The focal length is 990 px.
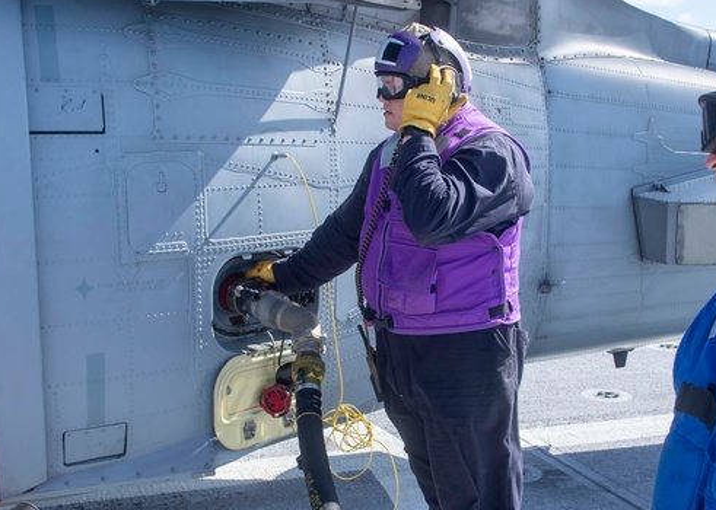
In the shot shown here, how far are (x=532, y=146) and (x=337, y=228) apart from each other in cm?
143

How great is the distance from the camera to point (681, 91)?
5.05 metres

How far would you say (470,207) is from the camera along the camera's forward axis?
9.65 feet

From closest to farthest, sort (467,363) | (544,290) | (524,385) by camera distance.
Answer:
(467,363), (544,290), (524,385)

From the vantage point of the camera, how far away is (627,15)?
525 centimetres

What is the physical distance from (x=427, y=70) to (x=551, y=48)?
76.3 inches

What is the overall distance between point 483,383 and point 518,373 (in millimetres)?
188

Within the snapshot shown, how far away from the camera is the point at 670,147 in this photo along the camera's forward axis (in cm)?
492

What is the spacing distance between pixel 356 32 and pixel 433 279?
1467mm

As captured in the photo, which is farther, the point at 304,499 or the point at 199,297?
the point at 304,499

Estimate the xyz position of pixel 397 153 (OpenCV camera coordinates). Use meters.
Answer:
(0.12, -0.30, 3.01)

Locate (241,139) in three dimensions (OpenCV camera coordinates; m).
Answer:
(-0.44, -0.43, 3.72)

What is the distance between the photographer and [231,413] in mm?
3764

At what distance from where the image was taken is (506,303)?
3.13m

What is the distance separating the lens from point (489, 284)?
3098 millimetres

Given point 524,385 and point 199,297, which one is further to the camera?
point 524,385

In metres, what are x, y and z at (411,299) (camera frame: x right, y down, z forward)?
(0.17, 0.14, 3.10)

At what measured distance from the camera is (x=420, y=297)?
3090 millimetres

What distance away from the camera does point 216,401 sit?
3719 mm

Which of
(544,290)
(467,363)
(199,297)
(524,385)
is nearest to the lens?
(467,363)

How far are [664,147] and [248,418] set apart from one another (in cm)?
250

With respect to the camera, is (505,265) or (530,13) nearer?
(505,265)

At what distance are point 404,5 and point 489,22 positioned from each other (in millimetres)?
532
